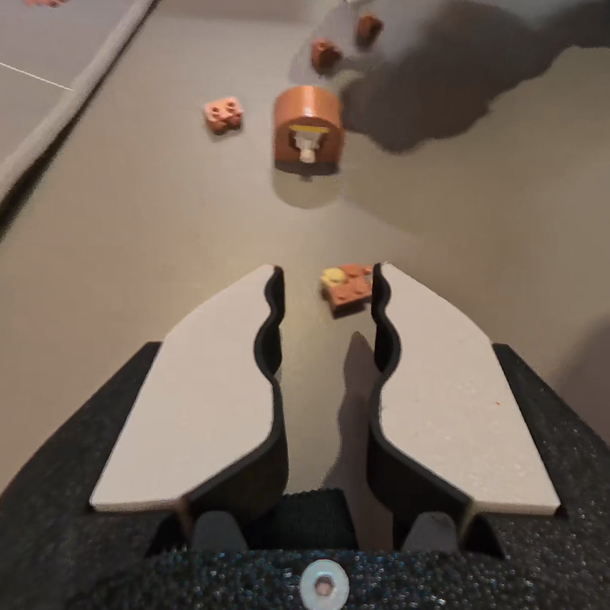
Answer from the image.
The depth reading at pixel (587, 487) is 0.061 metres.
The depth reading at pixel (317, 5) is 0.237 metres.
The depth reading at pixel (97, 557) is 0.057 metres.
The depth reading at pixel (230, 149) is 0.204 metres.
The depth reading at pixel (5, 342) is 0.168 metres.
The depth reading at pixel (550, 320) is 0.194 metres.
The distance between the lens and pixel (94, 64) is 0.206 metres.
